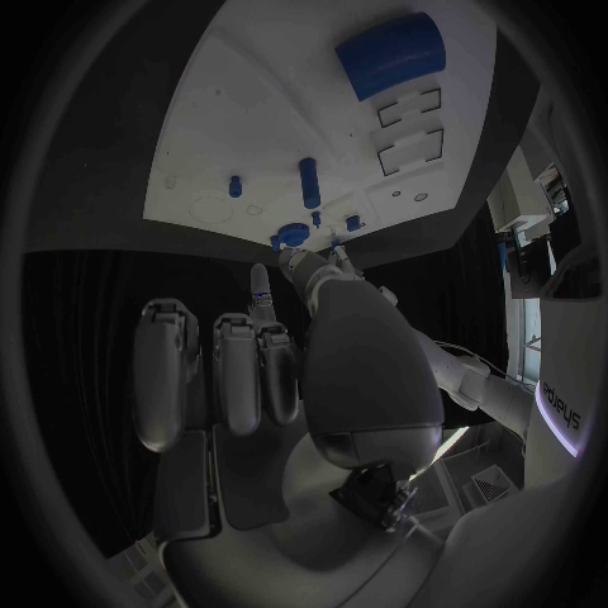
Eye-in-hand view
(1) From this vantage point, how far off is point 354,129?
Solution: 12 cm
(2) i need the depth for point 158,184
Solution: 13 cm
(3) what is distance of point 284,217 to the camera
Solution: 27 cm
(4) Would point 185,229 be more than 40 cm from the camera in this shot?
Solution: no
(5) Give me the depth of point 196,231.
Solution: 25 cm
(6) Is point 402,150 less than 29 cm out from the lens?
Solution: yes
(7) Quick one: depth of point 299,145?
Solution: 12 cm
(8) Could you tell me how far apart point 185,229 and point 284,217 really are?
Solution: 17 cm
